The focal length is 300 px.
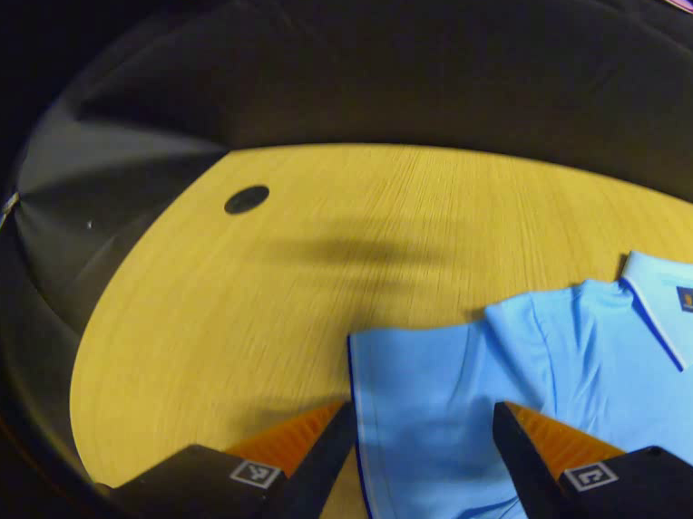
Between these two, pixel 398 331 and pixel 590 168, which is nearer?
pixel 398 331

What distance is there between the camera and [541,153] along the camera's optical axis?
0.252m

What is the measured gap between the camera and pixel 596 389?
0.098 metres

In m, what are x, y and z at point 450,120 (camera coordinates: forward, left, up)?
(0.256, -0.096, 0.167)

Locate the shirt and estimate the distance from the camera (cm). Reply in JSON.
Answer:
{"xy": [619, 363], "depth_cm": 10.2}

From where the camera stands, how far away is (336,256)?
21.6cm

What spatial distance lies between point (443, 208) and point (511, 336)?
5.39 inches

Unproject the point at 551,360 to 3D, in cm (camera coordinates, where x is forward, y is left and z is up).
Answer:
(12.0, -10.9, -6.4)

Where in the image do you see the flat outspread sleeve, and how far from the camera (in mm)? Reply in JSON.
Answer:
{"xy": [412, 398], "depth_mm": 134}

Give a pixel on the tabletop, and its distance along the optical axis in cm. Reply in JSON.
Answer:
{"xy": [229, 309], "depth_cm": 20.2}

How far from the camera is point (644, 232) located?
6.73 inches

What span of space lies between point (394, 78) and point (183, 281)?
28.0 centimetres

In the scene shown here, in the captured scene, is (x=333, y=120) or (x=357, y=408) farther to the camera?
(x=333, y=120)

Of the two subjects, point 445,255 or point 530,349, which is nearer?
point 530,349

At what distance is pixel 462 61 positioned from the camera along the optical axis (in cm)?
18.2

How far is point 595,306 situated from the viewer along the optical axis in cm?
13.3

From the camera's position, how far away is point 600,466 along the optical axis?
0.039 metres

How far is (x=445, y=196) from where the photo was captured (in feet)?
0.796

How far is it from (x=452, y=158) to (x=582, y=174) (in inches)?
6.31

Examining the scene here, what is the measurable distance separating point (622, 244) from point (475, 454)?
235mm
